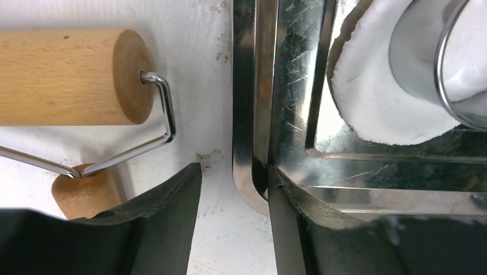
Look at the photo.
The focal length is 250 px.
Input: From the point of view of a person staring straight into this camera, is the metal tray at (369, 177) toward their right or left?
Output: Left.
Input: Sweeping right in the camera image, does the gripper travel away from or toward the wooden roller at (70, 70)?
Output: Away from.
Input: Would panning the wrist camera slightly right bring the metal tray at (369, 177) nearer the image centre?
Output: Yes.
